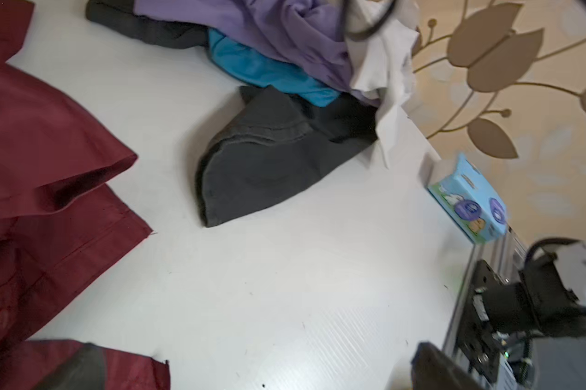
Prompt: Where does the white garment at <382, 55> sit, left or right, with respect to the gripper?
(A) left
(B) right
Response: (B) right

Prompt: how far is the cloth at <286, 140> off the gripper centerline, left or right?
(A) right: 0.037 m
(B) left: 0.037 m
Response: (A) right: 0.037 m

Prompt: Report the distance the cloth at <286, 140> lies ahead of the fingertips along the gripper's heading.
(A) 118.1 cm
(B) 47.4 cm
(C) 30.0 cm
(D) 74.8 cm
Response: (C) 30.0 cm

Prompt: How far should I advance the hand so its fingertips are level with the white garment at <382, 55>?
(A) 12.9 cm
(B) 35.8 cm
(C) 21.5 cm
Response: (B) 35.8 cm

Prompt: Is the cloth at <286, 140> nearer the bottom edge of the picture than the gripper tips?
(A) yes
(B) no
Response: (B) no

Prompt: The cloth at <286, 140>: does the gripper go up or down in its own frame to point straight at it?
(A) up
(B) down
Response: (B) down

